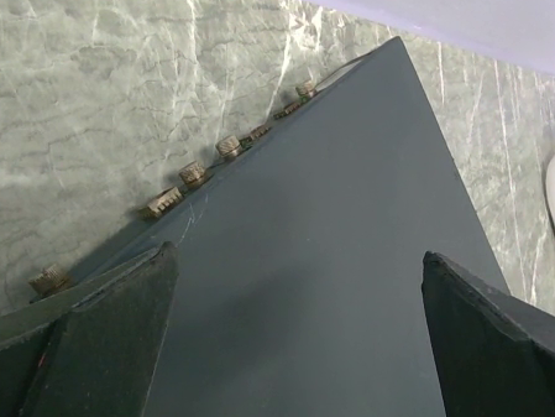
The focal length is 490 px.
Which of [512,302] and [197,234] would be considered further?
[197,234]

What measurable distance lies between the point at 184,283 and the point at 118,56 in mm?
106

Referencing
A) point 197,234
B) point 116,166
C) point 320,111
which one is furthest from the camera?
point 320,111

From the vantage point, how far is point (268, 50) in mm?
275

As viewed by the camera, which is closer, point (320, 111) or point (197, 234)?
point (197, 234)

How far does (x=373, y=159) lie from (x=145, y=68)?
12.0 centimetres

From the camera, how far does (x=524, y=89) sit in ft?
2.009

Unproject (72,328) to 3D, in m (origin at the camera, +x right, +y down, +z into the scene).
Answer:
(-0.038, 0.022, 0.092)

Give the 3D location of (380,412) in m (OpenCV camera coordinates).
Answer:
(0.048, 0.095, 0.223)

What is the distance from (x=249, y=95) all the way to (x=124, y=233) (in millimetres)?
103

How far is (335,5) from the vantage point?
1.076 ft

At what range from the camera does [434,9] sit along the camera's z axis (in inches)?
15.29

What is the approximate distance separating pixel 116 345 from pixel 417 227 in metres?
0.199

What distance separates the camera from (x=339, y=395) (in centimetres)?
20.6

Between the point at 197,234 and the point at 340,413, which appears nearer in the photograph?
the point at 197,234

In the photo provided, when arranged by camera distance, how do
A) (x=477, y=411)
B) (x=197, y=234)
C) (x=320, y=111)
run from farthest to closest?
(x=320, y=111) → (x=197, y=234) → (x=477, y=411)

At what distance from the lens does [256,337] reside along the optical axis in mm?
180

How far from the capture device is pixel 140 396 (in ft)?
0.417

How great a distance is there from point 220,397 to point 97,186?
9.3 centimetres

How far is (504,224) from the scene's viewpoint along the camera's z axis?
0.485 m

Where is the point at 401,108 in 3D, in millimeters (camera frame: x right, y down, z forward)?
(73, -59, 281)

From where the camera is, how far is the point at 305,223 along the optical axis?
0.208m

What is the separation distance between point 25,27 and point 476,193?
1.280ft
